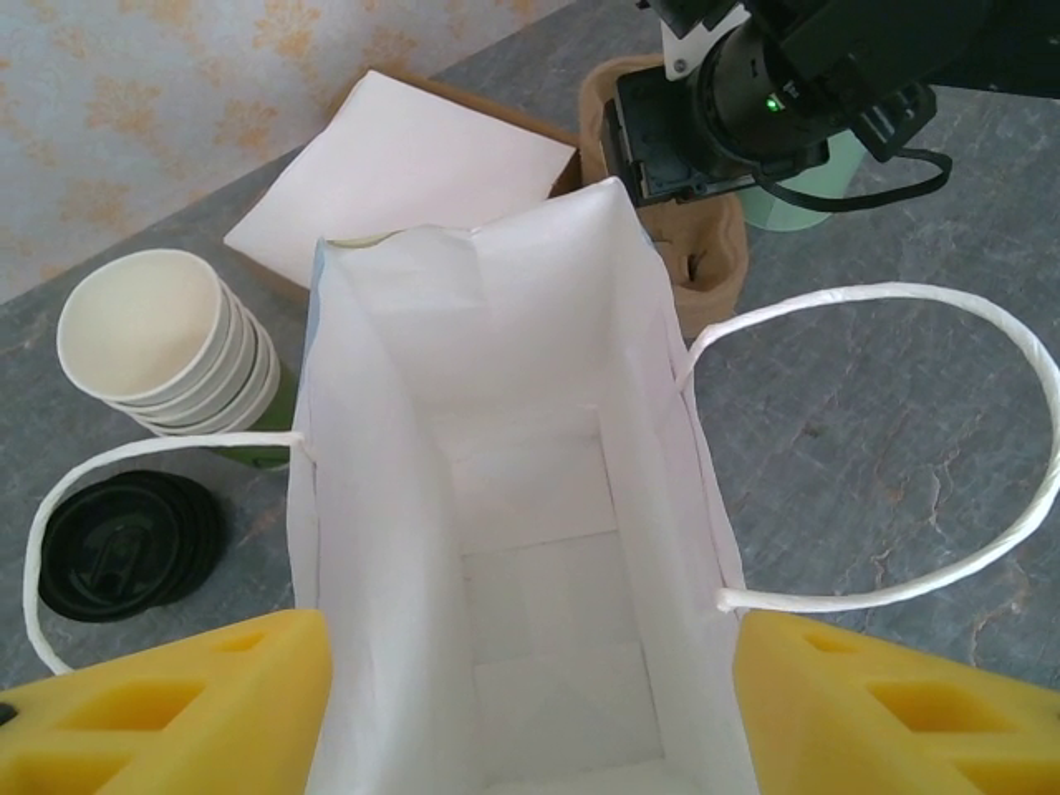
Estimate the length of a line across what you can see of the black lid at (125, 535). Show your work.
Real span ≈ 8.7 cm
Opposite edges: (106, 481), (150, 606)
Span in pixels = √((150 - 106)² + (606 - 481)²) = 133 px
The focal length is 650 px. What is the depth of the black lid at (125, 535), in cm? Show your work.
Depth = focal length · real span / span in pixels = 650 · 8.7 / 133 = 42.5 cm
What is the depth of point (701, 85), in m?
0.28
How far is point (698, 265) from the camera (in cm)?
45.5
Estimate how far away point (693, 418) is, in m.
0.19
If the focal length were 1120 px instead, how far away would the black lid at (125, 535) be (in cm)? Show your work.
Depth = focal length · real span / span in pixels = 1120 · 8.7 / 133 = 73.3 cm
